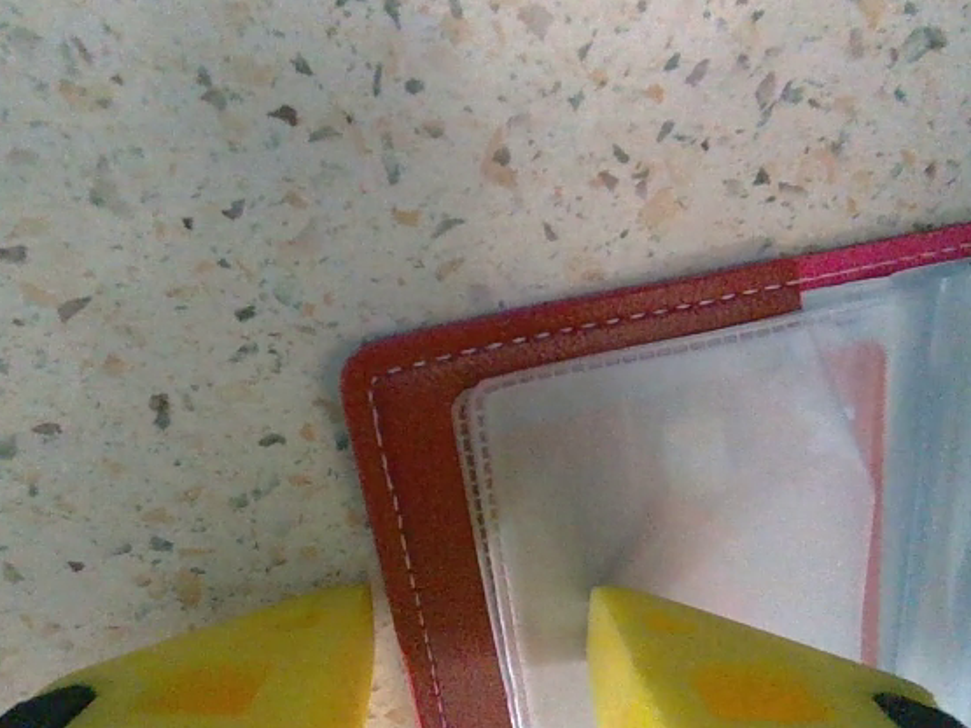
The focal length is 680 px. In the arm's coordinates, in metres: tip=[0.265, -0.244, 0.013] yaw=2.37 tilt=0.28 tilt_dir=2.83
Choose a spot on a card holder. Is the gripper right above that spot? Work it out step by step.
Card holder: pixel (420, 478)
Where the gripper would land: (478, 615)
Error right in the image ~ -0.007 m
Error up in the image ~ 0.023 m
Image right, in the arm's axes = (cos(yaw), sin(yaw)) = (cos(2.37), sin(2.37)) = (-0.717, 0.697)
Image up, in the arm's axes = (-sin(yaw), cos(yaw)) = (-0.697, -0.717)
Move = error right * image right + error up * image up = -0.007 * (-0.717, 0.697) + 0.023 * (-0.697, -0.717) = (-0.011, -0.021) m
Goal = tip + move = (0.265, -0.244) + (-0.011, -0.021) = (0.254, -0.265) m
Distance to move = sqrt((-0.011)**2 + (-0.021)**2) = 0.024 m
Lined up (within 0.02 m)? 0.024 >= 0.02, so no
